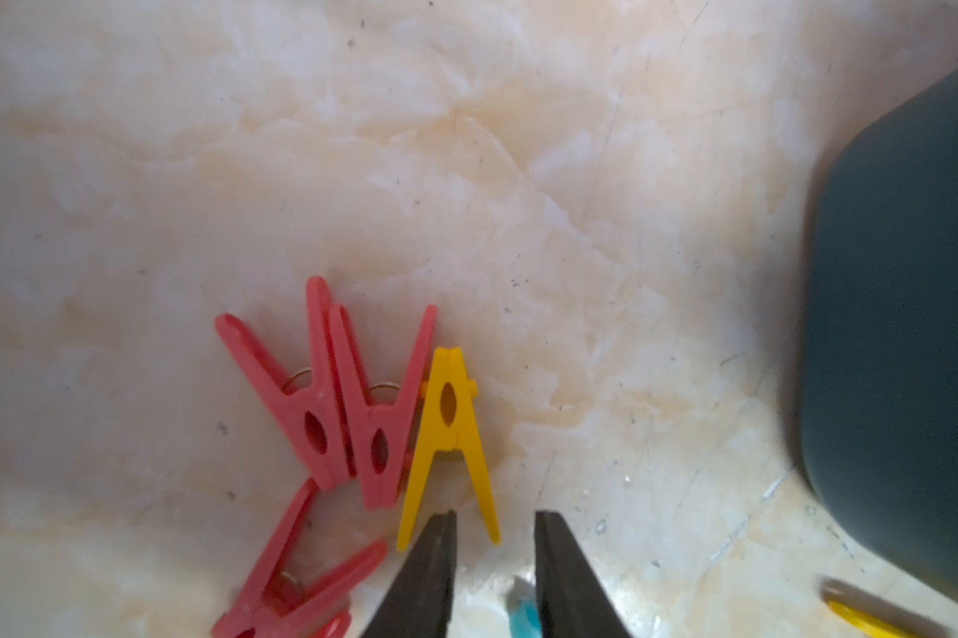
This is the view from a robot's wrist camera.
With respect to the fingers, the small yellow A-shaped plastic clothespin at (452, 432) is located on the left.
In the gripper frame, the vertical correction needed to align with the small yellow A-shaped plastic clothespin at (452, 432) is 0.5 inches up.
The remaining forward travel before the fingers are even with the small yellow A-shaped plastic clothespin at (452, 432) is 0.8 inches.
